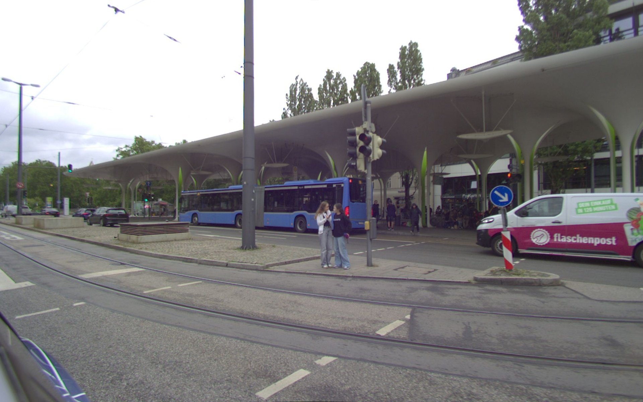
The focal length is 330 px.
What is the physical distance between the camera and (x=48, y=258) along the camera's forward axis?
10142 millimetres

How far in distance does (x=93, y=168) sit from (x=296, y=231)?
1335 inches

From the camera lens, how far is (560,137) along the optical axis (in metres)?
24.4

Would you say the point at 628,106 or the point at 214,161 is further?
the point at 214,161

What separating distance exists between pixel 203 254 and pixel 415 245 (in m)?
8.27

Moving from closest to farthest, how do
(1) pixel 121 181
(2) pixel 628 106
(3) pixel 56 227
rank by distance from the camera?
(2) pixel 628 106 → (3) pixel 56 227 → (1) pixel 121 181

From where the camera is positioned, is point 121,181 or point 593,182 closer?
point 593,182

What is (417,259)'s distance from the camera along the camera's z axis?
9.72 m

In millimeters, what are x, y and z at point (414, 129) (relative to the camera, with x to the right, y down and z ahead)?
(6705, -4695, 22821)

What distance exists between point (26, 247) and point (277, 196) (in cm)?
1270

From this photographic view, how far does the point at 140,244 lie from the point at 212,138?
13731mm

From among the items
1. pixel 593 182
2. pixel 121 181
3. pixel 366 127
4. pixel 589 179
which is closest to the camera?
pixel 366 127

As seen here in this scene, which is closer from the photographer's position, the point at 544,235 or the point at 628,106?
the point at 544,235

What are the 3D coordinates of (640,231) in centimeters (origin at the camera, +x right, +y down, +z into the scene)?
(794, 76, 820)

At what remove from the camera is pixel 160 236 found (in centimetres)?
1297

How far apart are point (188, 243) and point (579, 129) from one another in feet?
83.5

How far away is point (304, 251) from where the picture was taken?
10.3m

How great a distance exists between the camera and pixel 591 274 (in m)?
7.20

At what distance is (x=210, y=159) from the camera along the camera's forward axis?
3437 centimetres

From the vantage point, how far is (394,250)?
11701 mm

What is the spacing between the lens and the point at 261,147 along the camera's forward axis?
2736 centimetres

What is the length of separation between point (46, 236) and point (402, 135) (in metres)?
22.7

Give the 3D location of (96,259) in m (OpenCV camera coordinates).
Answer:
(-6.48, 1.72, 9.86)
